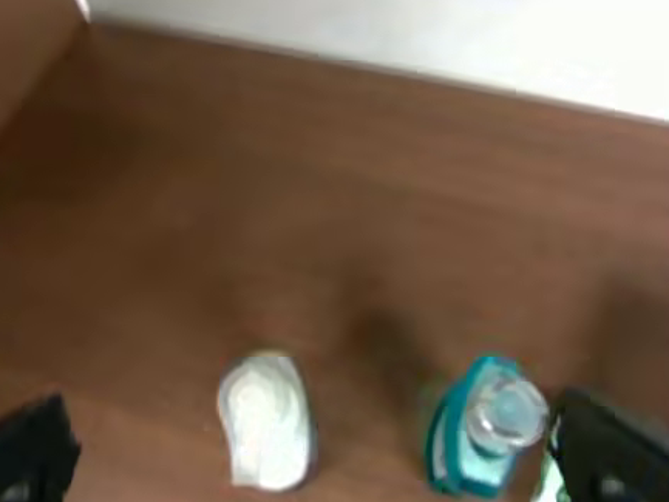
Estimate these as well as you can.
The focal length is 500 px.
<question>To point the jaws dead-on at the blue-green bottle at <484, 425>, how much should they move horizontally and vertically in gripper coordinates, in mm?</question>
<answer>right by 76 mm, down by 106 mm</answer>
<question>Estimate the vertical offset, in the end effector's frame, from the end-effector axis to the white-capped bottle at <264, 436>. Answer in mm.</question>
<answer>down by 135 mm</answer>
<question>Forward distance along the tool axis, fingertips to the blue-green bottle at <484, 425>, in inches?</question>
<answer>3.9 in</answer>
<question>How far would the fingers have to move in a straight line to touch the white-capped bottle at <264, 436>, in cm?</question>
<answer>18.3 cm</answer>
